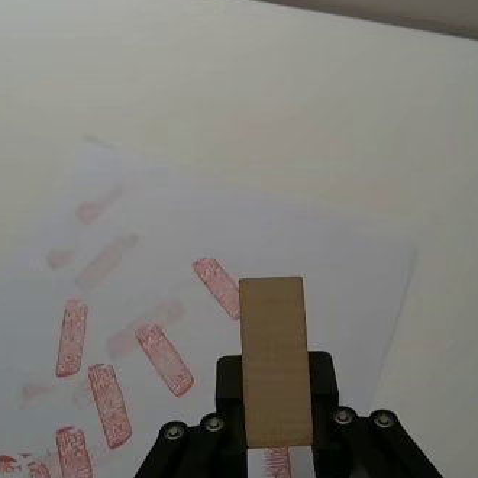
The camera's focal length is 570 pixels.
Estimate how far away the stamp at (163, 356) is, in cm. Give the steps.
True span ~ 3.9 cm
Opposite edges: (143, 326), (186, 390)
Span in pixels = sqrt((186 - 143)**2 + (390 - 326)**2) = 77 px
Distance = focal length * true span / span in pixels = 570 * 3.9 / 77 = 28.9 cm
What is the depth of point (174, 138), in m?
0.353
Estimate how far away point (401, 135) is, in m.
0.339
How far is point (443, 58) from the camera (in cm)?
36.9
